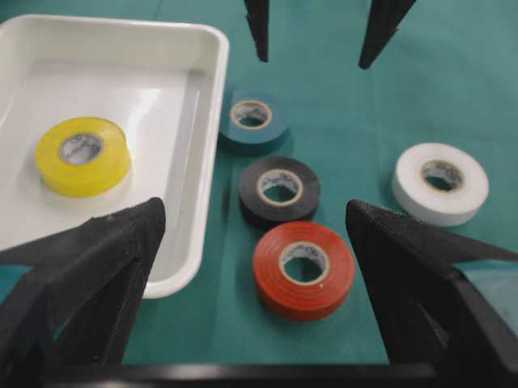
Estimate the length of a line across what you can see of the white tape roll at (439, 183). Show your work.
Physical size ≈ 7.4 cm
Endpoints: (397, 163), (480, 204)
Size in the image = √((480 - 397)² + (204 - 163)²) = 93 px
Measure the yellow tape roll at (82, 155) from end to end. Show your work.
Physical size ≈ 7.2 cm
Endpoints: (38, 168), (126, 146)
Size in the image = √((126 - 38)² + (168 - 146)²) = 91 px
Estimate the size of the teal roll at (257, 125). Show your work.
Physical size ≈ 5.5 cm
Endpoints: (228, 117), (286, 133)
Size in the image = √((286 - 228)² + (133 - 117)²) = 60 px
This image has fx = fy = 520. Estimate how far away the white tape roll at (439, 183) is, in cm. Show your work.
Distance = focal length × physical size / size in the image = 520 × 7.4 / 93 = 41.4 cm
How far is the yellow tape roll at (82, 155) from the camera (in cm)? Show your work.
Distance = focal length × physical size / size in the image = 520 × 7.2 / 91 = 41.1 cm
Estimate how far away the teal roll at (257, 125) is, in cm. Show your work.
Distance = focal length × physical size / size in the image = 520 × 5.5 / 60 = 47.7 cm
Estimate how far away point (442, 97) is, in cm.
51.7
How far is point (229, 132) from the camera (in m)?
0.452
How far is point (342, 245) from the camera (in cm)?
38.4
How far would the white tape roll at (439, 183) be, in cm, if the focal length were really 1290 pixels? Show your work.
Distance = focal length × physical size / size in the image = 1290 × 7.4 / 93 = 102.6 cm
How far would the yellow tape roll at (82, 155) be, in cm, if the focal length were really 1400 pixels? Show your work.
Distance = focal length × physical size / size in the image = 1400 × 7.2 / 91 = 110.8 cm
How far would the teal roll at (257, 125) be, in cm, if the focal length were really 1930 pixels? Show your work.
Distance = focal length × physical size / size in the image = 1930 × 5.5 / 60 = 176.9 cm
